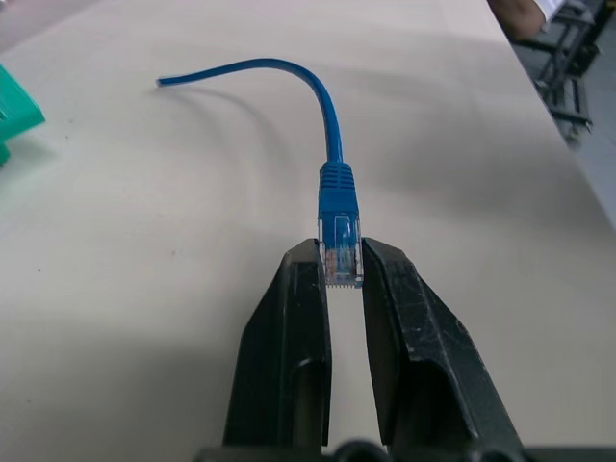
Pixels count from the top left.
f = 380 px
How far away from the viewer does pixel x=231, y=226 sit?
A. 15.8 centimetres
B. 9.6 centimetres
C. 25.8 centimetres
Answer: A
Using depth, how far is pixel x=385, y=278 from the plug at x=342, y=252?
Answer: 2.3 centimetres
Is pixel x=385, y=278 nearer to the point the photo was taken from than pixel x=229, y=192?
A. No
B. Yes
Answer: B
